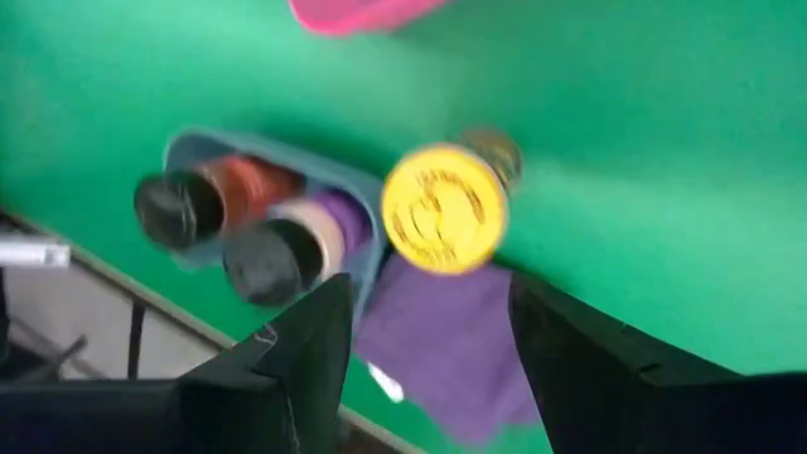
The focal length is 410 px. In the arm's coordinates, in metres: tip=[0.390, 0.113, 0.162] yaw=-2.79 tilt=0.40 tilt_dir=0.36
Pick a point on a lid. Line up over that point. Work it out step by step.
Lid: pixel (444, 208)
Spot straight below the gripper: (486, 225)
Gap right in the picture ≈ -0.017 m
Gap up in the picture ≈ 0.005 m
Picture right, in the arm's axes = (cos(yaw), sin(yaw)) = (cos(-2.79), sin(-2.79)) = (-0.939, -0.344)
Picture up, in the arm's axes = (-sin(yaw), cos(yaw)) = (0.344, -0.939)
Move = gap right × picture right + gap up × picture up = -0.017 × (-0.939, -0.344) + 0.005 × (0.344, -0.939) = (0.018, 0.001) m
New position = tip + move = (0.390, 0.113) + (0.018, 0.001) = (0.408, 0.114) m
Distance to move = √(0.018² + 0.001²) = 0.018 m
Already lined up (within 0.02 m)? 0.018 < 0.02, so yes
